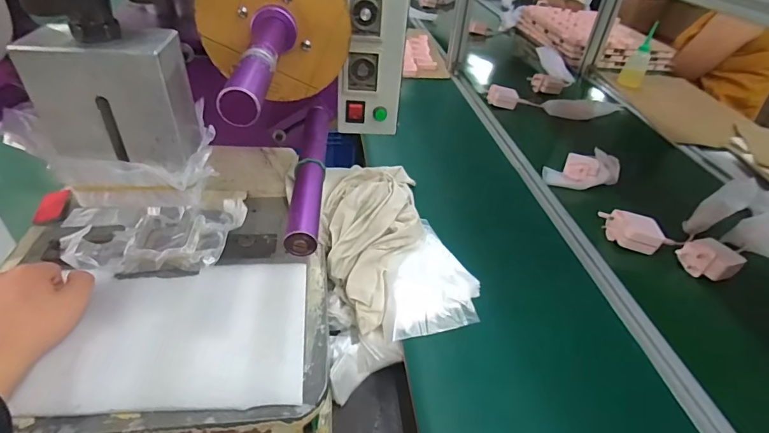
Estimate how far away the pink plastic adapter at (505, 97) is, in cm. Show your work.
Edges: (487, 92), (519, 100)
Physical size ≈ 9.0 cm
Size in pixels = √((519 - 487)² + (100 - 92)²) = 33 px
Focal length ≈ 420 px
Distance = focal length × physical size / size in pixels = 420 × 9.0 / 33 = 114.5 cm
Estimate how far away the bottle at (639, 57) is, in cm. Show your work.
Edges: (656, 20), (625, 87)
Physical size ≈ 22.0 cm
Size in pixels = √((656 - 625)² + (87 - 20)²) = 74 px
Distance = focal length × physical size / size in pixels = 420 × 22.0 / 74 = 124.9 cm
